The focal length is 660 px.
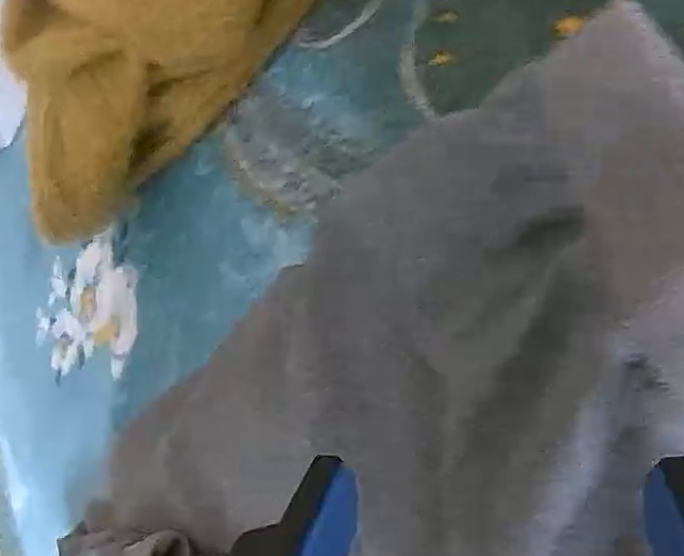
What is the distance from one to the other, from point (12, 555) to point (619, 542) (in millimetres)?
701

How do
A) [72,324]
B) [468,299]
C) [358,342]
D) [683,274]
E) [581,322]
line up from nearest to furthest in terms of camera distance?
[683,274]
[581,322]
[468,299]
[358,342]
[72,324]

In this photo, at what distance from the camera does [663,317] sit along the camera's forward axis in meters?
0.137

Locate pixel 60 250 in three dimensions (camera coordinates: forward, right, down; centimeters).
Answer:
(49.6, -22.7, -2.2)

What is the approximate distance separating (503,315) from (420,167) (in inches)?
2.16

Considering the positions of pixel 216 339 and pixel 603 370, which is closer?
pixel 603 370

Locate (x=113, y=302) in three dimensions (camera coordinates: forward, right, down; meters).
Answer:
(0.429, -0.155, 0.016)

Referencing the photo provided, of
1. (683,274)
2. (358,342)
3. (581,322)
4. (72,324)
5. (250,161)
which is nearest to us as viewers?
(683,274)

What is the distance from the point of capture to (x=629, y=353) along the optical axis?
0.144 m

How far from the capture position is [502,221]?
0.603 feet

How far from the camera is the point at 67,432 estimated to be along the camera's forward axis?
49.2cm

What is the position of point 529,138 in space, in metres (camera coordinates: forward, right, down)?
(0.178, 0.052, -0.040)

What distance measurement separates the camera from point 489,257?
0.615ft

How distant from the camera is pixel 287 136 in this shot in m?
0.312

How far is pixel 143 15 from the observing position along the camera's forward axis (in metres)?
0.279

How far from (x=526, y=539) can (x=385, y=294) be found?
0.090m

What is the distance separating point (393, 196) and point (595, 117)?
0.071 meters

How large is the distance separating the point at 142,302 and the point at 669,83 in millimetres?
333

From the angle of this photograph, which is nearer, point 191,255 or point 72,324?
point 191,255

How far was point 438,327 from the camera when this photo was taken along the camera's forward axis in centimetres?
19.8

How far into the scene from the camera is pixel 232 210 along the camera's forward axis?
33.8cm

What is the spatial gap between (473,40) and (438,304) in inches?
4.42

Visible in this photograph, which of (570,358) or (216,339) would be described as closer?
(570,358)
